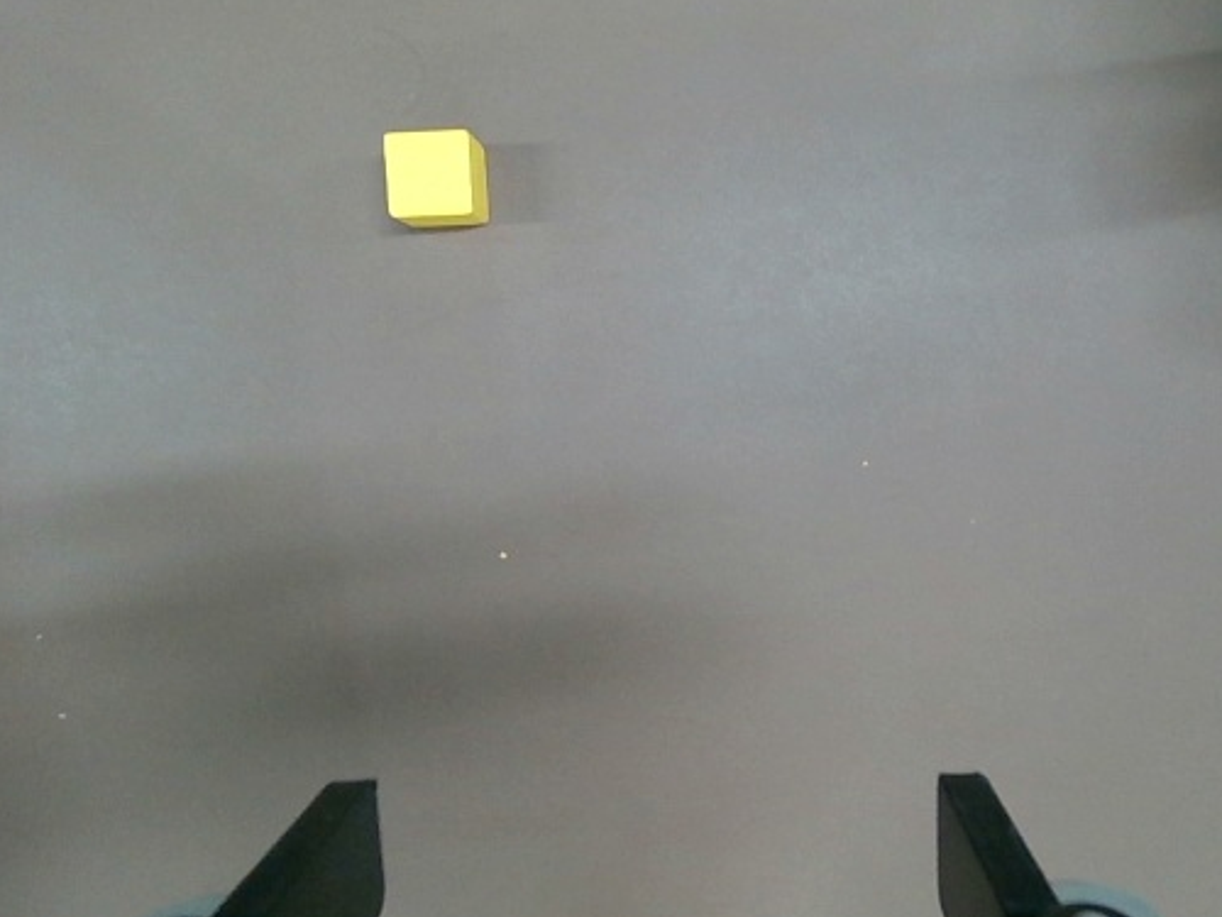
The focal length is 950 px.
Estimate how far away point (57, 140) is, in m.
0.590
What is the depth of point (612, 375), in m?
0.612
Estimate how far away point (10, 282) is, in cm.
59.7
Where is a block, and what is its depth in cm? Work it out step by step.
Location: (436, 179)
Edges: (384, 181), (487, 176)
Span in pixels = √((487 - 384)² + (181 - 176)²) = 103 px
Real span ≈ 5.9 cm
Distance = focal length × real span / span in pixels = 950 × 5.9 / 103 = 54.4 cm
